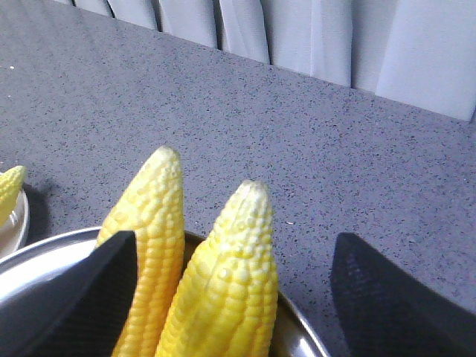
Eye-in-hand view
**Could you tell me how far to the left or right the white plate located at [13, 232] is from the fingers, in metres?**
left: 0.217 m

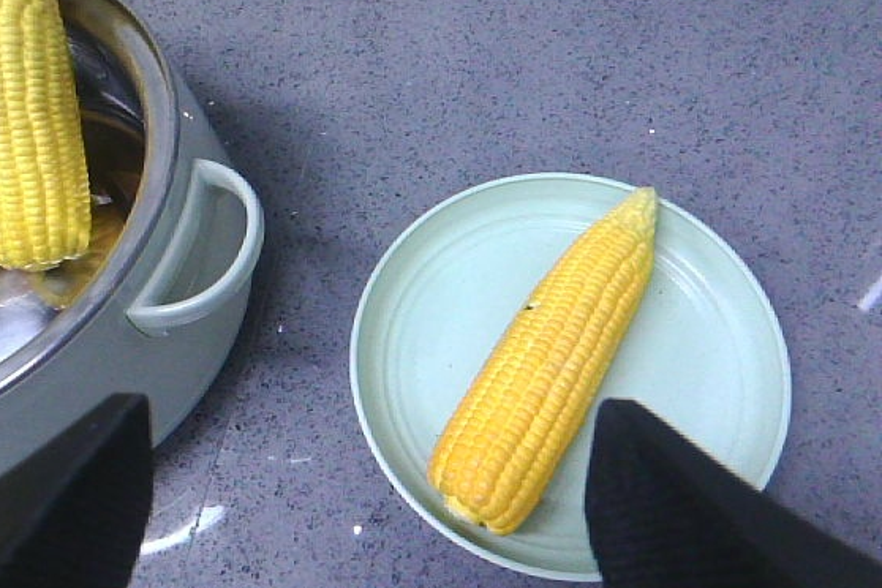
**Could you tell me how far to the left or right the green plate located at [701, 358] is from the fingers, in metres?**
right: 0.152 m

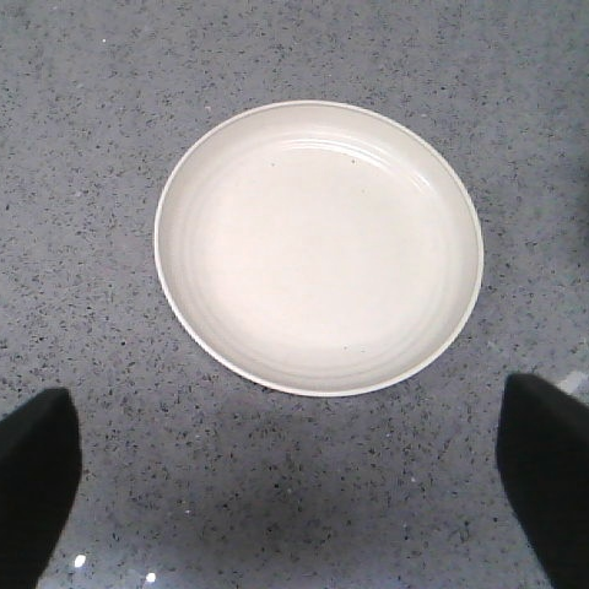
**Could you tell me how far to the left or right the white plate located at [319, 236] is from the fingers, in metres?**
right: 0.024 m

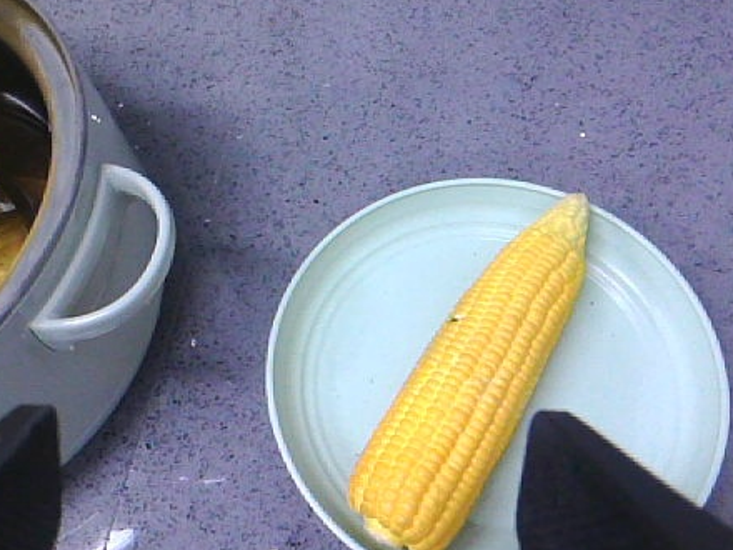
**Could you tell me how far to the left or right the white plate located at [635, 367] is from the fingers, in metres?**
right: 0.152 m

